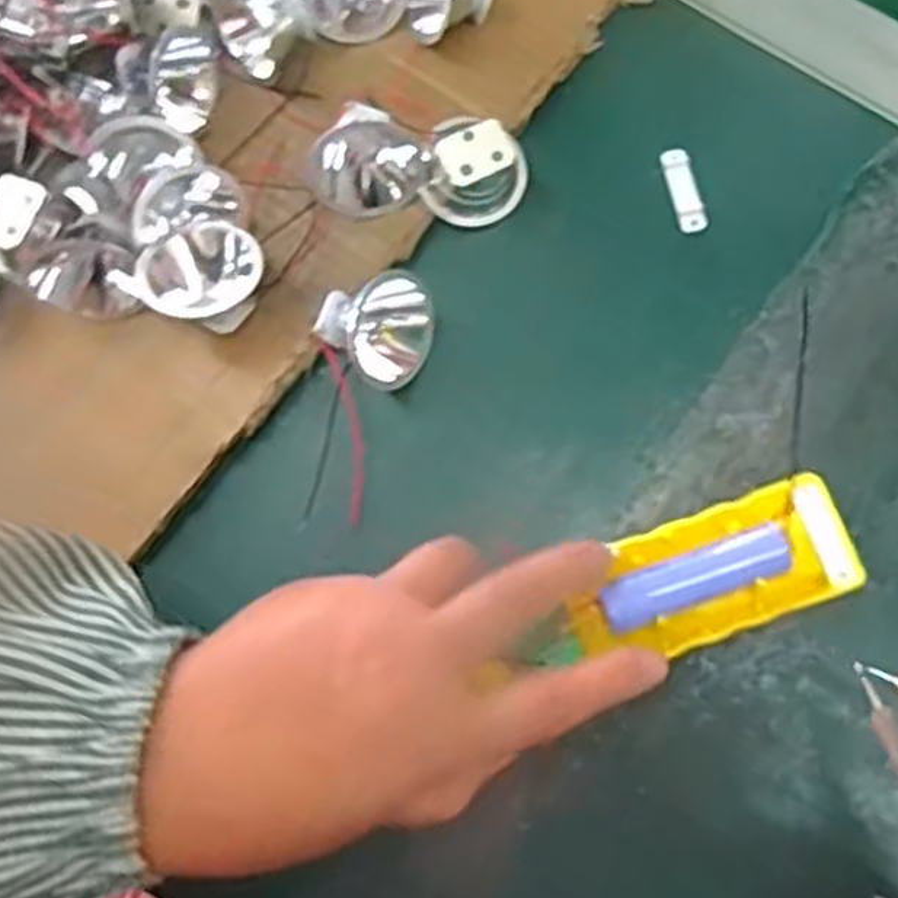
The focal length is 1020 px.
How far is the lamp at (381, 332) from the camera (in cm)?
38.7
